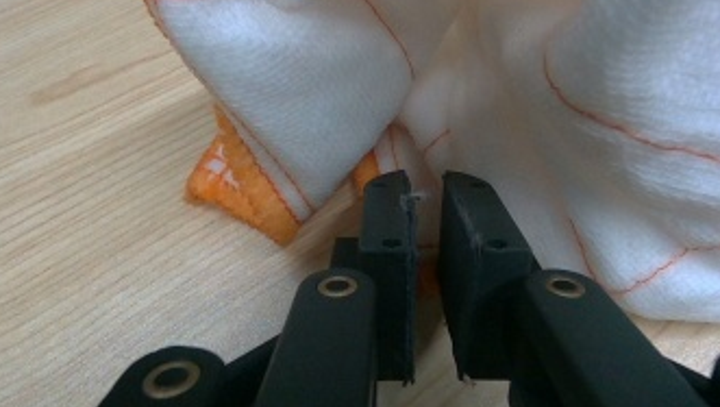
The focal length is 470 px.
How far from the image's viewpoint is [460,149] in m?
0.103

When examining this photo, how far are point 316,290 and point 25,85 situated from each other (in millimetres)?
132

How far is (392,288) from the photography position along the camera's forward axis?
76mm

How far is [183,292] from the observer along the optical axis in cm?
11.2

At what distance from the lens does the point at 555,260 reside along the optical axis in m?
0.089

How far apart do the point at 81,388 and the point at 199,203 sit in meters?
0.048

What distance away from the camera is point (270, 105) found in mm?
85

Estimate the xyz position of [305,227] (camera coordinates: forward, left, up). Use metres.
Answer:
(0.118, 0.013, -0.006)

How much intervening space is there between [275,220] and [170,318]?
32 mm

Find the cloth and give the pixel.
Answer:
(292, 79)

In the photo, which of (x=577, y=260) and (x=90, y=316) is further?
(x=90, y=316)

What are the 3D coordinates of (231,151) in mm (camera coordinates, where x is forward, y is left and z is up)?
(117, 31, 13)

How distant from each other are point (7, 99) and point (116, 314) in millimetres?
83

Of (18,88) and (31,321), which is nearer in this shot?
(31,321)

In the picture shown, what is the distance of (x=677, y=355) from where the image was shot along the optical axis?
97 mm

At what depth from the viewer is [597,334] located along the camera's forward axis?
5.9cm

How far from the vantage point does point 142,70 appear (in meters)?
0.147

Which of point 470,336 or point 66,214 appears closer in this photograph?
point 470,336
